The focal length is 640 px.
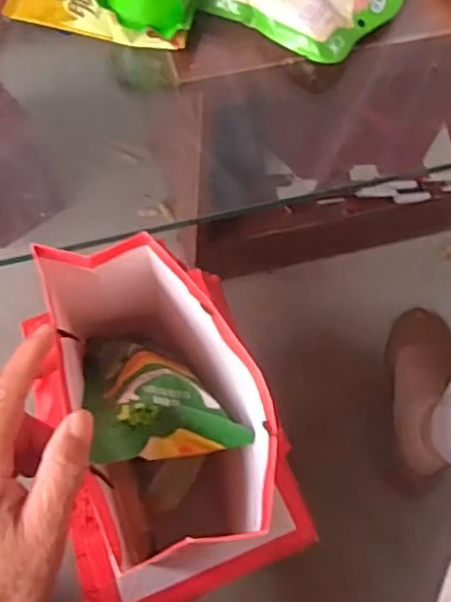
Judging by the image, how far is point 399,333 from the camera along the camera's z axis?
2.968 ft

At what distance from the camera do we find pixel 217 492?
1.840ft

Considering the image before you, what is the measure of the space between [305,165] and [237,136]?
936 mm

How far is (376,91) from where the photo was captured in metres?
1.573

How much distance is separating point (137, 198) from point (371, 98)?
85.7 centimetres

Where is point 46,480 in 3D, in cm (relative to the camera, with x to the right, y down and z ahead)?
(-8.9, 8.7, 32.9)

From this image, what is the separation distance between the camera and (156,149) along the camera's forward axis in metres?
0.982

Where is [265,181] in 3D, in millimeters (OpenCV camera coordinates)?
(52, -160, 837)

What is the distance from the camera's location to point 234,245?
849mm

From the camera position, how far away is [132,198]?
99.0 centimetres

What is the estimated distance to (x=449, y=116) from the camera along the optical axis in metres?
1.335

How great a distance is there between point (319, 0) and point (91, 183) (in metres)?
0.572

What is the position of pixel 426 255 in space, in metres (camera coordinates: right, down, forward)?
(0.307, -0.075, 1.011)

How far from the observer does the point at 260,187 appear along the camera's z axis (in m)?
0.828

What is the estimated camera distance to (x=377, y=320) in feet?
3.085

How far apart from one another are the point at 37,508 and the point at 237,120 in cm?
57.9
